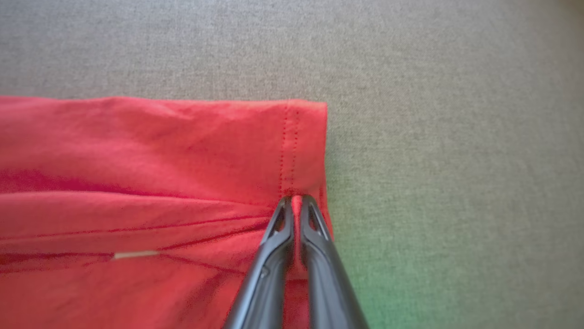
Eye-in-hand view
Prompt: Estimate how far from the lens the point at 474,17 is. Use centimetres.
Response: 15.4

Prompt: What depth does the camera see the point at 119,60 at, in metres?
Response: 0.121

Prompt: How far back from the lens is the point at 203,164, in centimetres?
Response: 9.9

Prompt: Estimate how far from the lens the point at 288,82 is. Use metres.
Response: 0.122

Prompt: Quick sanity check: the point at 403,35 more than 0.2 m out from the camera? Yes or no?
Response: no

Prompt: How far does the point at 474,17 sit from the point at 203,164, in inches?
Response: 7.7

